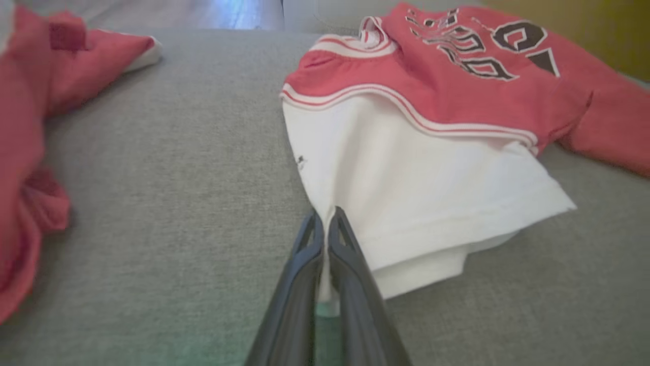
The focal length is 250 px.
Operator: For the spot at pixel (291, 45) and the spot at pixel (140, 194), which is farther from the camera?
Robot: spot at pixel (291, 45)
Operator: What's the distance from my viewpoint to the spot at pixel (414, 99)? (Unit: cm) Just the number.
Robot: 16.2
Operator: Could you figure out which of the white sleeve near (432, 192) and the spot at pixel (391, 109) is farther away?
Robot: spot at pixel (391, 109)
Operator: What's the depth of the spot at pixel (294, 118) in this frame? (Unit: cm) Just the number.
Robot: 15.1
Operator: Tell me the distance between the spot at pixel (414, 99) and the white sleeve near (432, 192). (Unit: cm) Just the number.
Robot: 7.1
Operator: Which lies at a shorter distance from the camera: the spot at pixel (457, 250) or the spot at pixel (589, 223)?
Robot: spot at pixel (457, 250)
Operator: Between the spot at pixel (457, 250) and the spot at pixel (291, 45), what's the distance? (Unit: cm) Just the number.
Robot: 23.3
